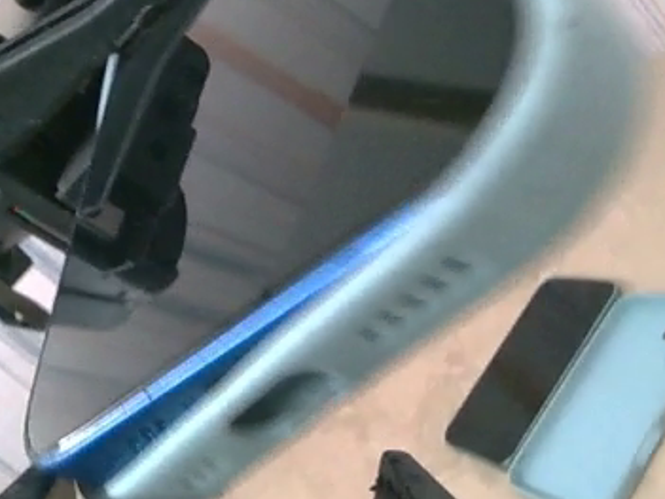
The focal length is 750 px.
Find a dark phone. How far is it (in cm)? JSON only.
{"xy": [537, 359], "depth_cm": 50.2}
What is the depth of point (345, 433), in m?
0.634
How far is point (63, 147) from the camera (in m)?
0.173
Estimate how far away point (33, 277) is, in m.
0.717
